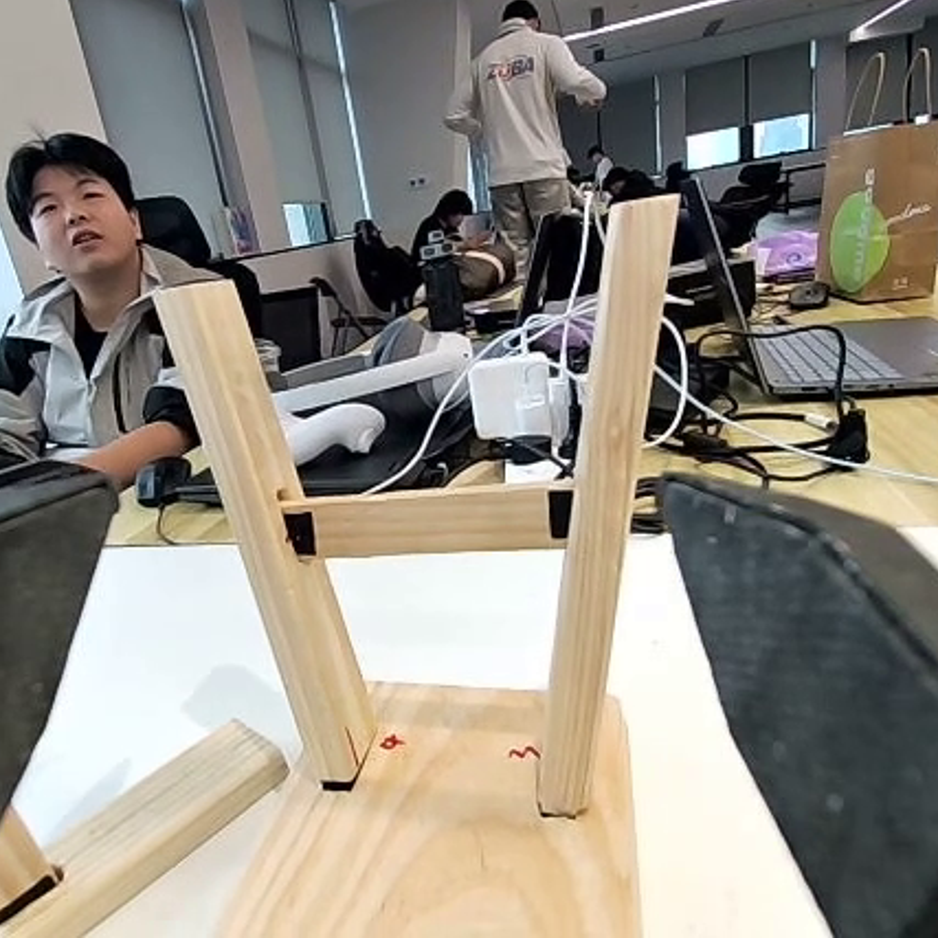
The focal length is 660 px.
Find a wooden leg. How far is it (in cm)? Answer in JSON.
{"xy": [642, 225], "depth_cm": 20.1}
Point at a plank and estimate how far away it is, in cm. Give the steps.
Pixel: (214, 783)
Endpoints: (106, 809), (157, 877)
Span in the image = √((157 - 106)² + (877 - 809)²) = 85 px
Actual span ≈ 3.8 cm
Distance from the camera = focal length · actual span / span in the image = 660 · 3.8 / 85 = 29.5 cm
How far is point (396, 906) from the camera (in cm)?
22.4
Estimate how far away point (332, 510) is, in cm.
26.4
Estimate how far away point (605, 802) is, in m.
0.248
